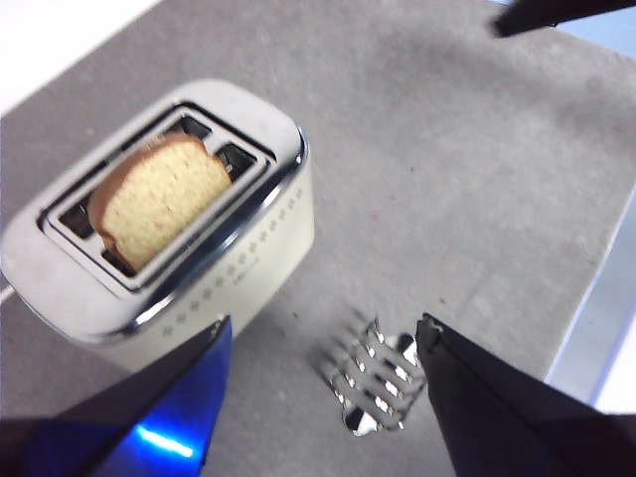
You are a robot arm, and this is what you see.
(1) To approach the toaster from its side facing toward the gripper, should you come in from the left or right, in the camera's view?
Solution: right
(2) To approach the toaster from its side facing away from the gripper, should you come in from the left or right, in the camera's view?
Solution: left
